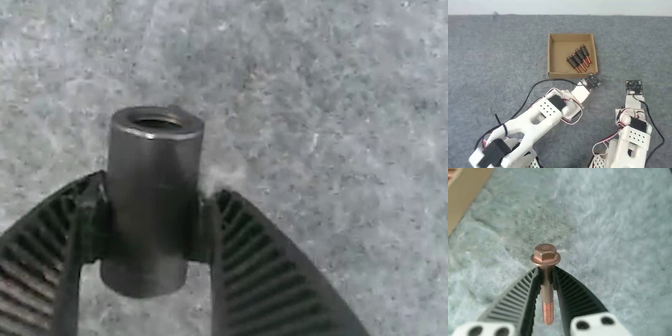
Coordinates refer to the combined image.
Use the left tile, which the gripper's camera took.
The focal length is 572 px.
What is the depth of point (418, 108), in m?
0.153
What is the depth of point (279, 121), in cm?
14.8
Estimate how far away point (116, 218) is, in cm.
12.1
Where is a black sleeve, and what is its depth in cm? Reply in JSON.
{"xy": [153, 167], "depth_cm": 11.5}
